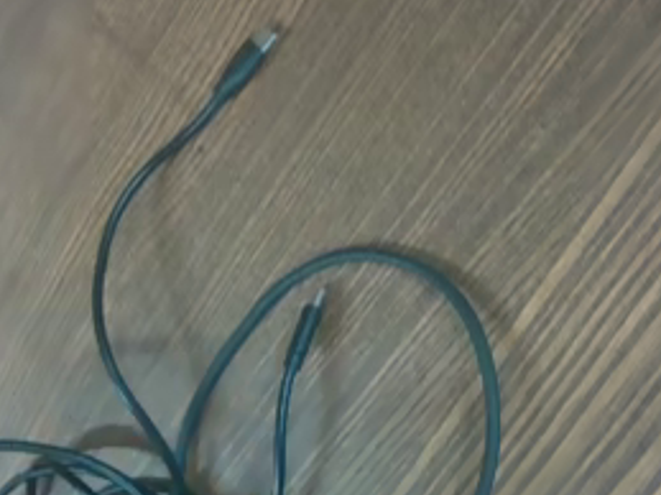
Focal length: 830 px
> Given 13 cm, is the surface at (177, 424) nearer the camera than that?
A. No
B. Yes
A. No
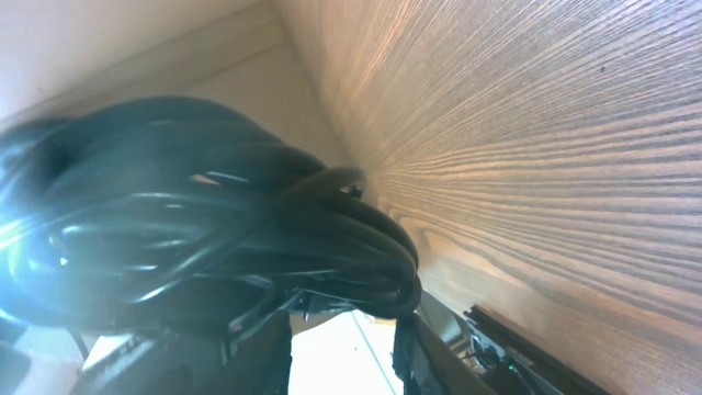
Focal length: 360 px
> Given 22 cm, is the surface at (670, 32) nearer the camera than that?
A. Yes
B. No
A. Yes
